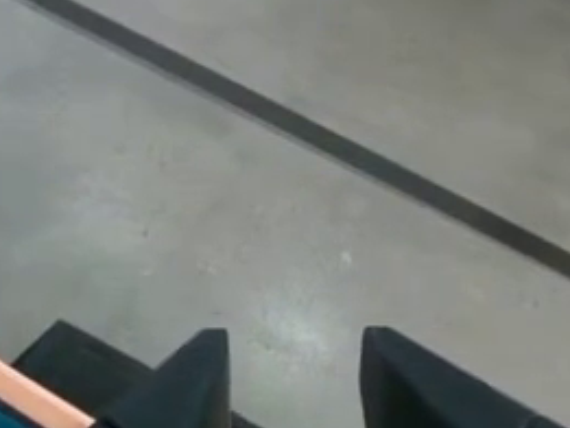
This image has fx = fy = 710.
In camera coordinates, the spot at pixel (525, 204) has a depth of 5.7 ft.
The scene depth at the spot at pixel (267, 422) is 4.3 ft.
distance from the spot at pixel (267, 422) to the spot at pixel (533, 145) is roughly 3.4 ft
Seen from the camera, the spot at pixel (533, 145) lies at a depth of 6.1 ft.
From the lens, the spot at pixel (256, 215) is about 5.2 ft away.
The straight-line distance between the spot at pixel (560, 411) and the spot at pixel (387, 158) is 2.2 ft.
